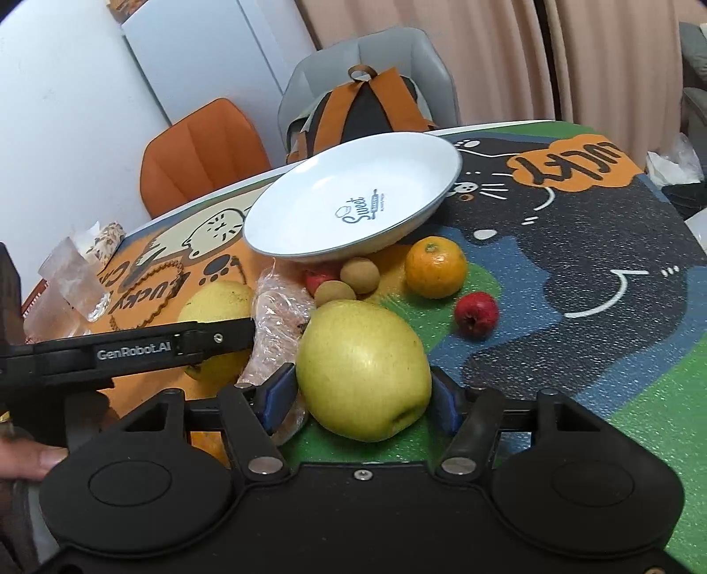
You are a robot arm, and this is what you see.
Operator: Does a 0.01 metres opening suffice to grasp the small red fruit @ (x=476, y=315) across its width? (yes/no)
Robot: no
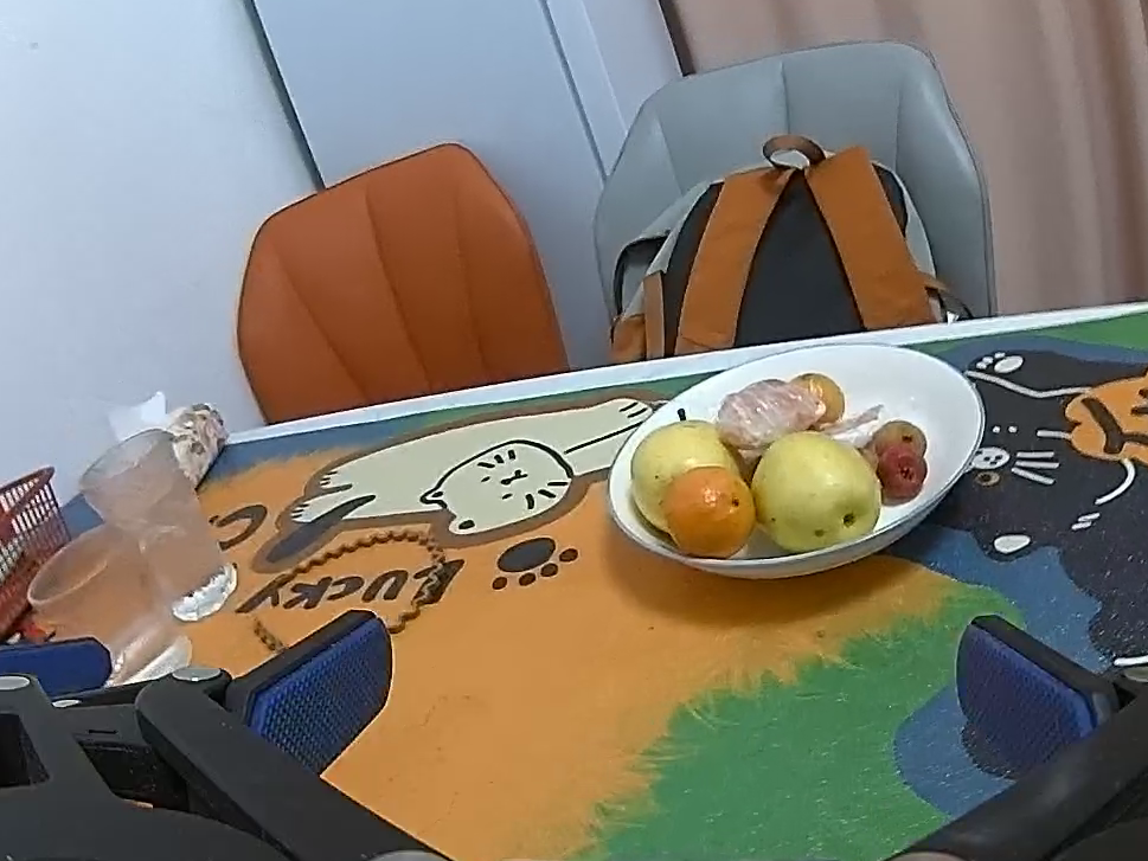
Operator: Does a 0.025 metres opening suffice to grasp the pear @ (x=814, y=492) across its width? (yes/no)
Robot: no
